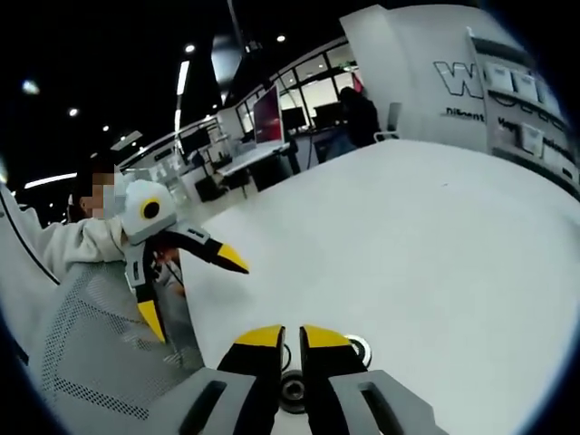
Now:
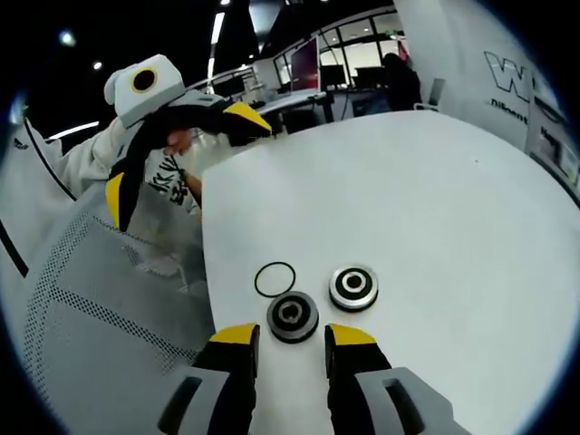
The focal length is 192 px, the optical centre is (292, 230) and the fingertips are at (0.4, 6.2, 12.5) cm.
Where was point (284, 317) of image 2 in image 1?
[288, 395]
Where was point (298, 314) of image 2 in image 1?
[301, 391]
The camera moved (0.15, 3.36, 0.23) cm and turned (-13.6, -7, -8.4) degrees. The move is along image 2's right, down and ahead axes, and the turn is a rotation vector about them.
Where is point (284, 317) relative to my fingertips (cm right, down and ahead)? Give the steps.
In image 1: (288, 395)
Lens distortion: too large to triangulate
Depth ≈ 14.1 cm
Right of the camera ≈ -0.7 cm
Down from the camera ≈ 6.9 cm
From the fingertips = (right, down, depth) - fingertips = (-0.7, 6.9, 14.1) - (0.4, 6.2, 12.5) = (-1.1, 0.7, 1.6) cm
Between the fingers? no
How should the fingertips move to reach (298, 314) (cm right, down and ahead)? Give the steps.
In image 1: (301, 391)
Lens distortion: too large to triangulate
Depth ≈ 14.0 cm
Right of the camera ≈ 0.5 cm
Down from the camera ≈ 6.5 cm
From the fingertips = (right, down, depth) - fingertips = (0.5, 6.5, 14.0) - (0.4, 6.2, 12.5) = (0.1, 0.3, 1.5) cm
Between the fingers? maybe
